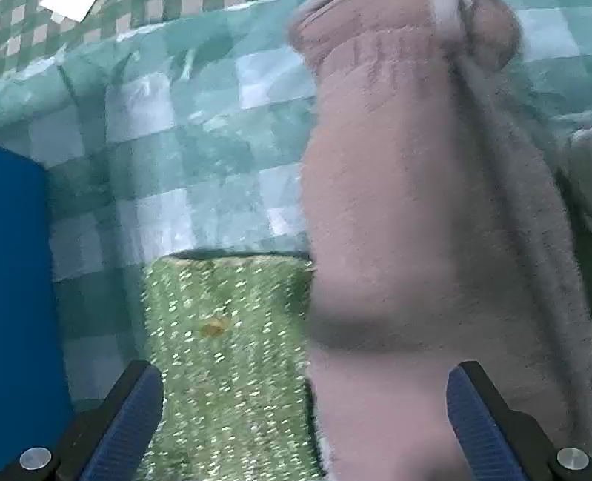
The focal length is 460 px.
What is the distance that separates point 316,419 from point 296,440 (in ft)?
0.045

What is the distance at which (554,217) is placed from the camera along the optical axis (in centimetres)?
13.6

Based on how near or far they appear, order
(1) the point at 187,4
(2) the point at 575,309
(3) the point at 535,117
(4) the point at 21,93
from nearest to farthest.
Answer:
(2) the point at 575,309 → (3) the point at 535,117 → (4) the point at 21,93 → (1) the point at 187,4

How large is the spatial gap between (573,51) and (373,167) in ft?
0.488

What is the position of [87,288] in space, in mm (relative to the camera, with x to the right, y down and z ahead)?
(-101, 23, 203)

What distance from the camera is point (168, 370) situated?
0.596 feet

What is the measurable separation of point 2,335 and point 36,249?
0.166 feet

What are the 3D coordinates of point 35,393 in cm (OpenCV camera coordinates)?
(-11.6, 6.8, 17.1)

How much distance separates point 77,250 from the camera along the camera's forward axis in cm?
20.5

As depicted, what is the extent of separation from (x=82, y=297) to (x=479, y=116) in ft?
0.621

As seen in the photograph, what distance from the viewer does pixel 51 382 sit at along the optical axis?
186 millimetres

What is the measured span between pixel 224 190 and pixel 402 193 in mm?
89

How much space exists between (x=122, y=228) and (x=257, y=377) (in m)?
0.093

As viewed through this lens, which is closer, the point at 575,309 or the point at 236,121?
the point at 575,309

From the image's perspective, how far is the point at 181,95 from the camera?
206 millimetres

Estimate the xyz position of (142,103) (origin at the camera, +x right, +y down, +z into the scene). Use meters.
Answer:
(-0.075, -0.067, 0.207)

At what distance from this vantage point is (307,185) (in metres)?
0.154

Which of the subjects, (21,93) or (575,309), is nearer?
(575,309)

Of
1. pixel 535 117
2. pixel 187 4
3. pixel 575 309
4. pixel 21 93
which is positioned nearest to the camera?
pixel 575 309

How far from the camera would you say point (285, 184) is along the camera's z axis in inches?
7.81

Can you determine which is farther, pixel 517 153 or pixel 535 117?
pixel 535 117

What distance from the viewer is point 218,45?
20.6cm

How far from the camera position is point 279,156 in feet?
0.655
